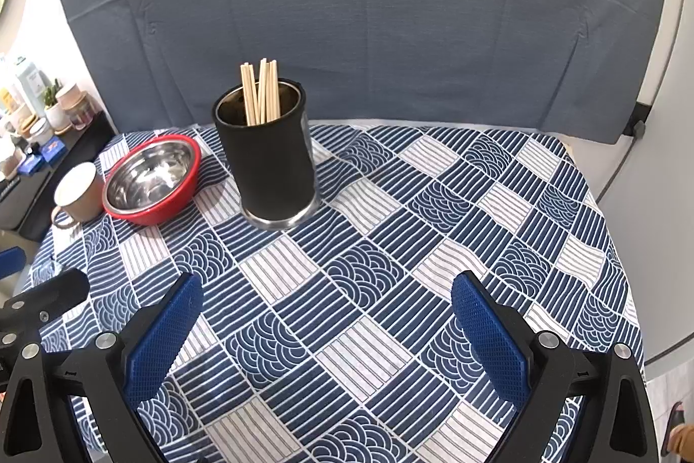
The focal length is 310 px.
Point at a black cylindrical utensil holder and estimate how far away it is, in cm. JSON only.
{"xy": [269, 158], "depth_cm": 33.3}
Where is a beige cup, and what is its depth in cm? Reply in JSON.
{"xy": [78, 195], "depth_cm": 39.5}
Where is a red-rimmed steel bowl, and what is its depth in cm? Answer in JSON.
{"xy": [154, 181], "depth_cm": 46.5}
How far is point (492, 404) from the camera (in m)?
0.227
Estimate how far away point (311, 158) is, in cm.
37.8
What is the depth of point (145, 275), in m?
0.366
